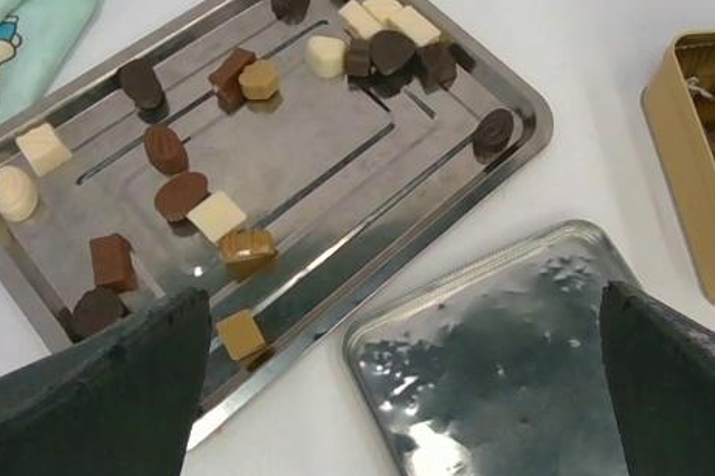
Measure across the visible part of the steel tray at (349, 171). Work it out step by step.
Physical span ≈ 34.5 cm
Edge pixels: (38, 332), (427, 2)
Span in the image = √((427 − 38)² + (332 − 2)²) = 510 px
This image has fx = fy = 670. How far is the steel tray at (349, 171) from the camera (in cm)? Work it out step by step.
Distance = focal length × physical span ÷ span in the image = 670 × 34.5 ÷ 510 = 45.3 cm
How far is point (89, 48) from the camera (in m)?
0.492
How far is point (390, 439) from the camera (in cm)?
37.5
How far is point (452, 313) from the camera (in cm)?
41.0
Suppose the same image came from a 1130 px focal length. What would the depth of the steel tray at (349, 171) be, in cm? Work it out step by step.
Distance = focal length × physical span ÷ span in the image = 1130 × 34.5 ÷ 510 = 76.4 cm
